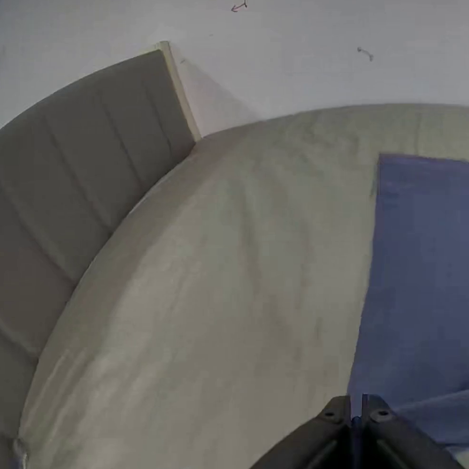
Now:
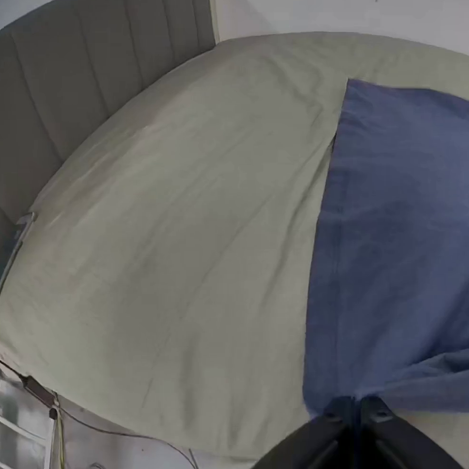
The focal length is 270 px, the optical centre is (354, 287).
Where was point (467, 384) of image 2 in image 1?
moved
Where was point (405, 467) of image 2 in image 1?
on the gripper
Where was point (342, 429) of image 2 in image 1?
on the gripper
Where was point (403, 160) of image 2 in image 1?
out of view
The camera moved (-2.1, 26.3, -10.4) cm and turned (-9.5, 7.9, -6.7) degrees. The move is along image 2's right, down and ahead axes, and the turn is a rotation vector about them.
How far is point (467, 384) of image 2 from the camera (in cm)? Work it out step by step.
In image 1: it moved, so can't triangulate
Depth by eye ≈ 16.3 cm
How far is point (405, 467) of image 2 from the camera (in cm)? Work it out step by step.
In image 1: it moves with the camera, so can't triangulate
Depth by eye ≈ 6.3 cm
